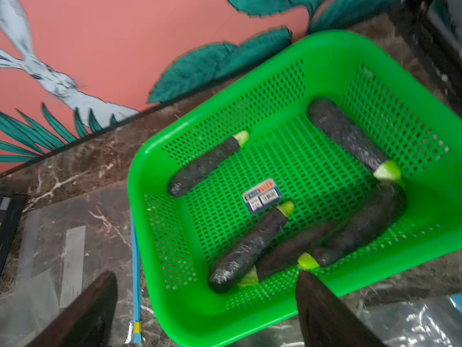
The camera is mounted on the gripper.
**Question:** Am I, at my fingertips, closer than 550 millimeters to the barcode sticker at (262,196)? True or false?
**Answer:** true

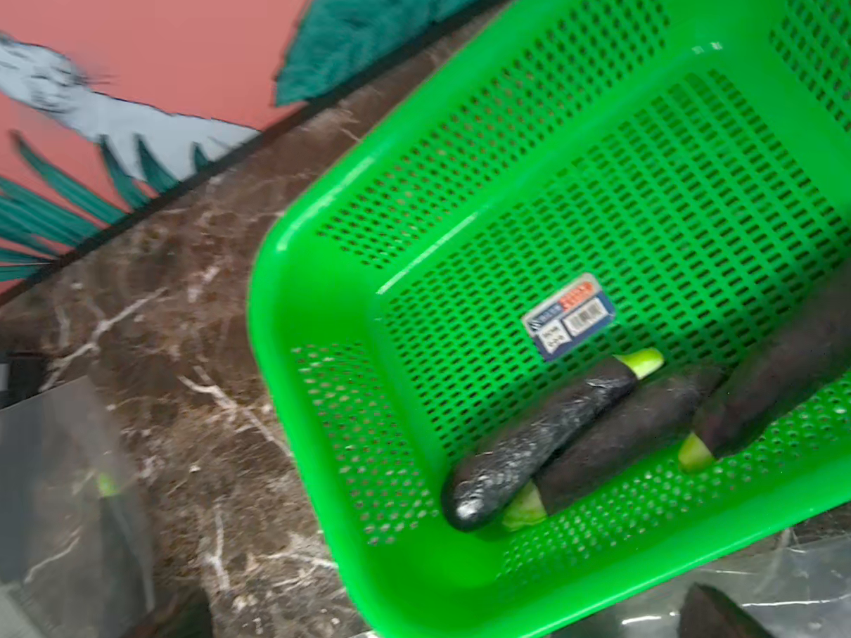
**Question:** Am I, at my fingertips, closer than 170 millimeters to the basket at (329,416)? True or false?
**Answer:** false

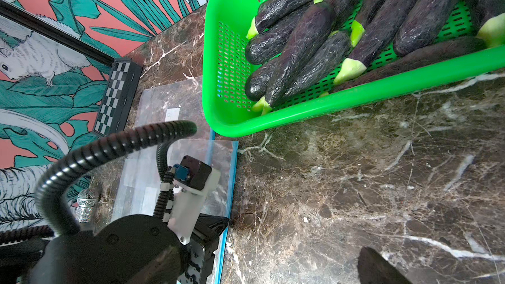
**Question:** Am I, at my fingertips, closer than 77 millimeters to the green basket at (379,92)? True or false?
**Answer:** false

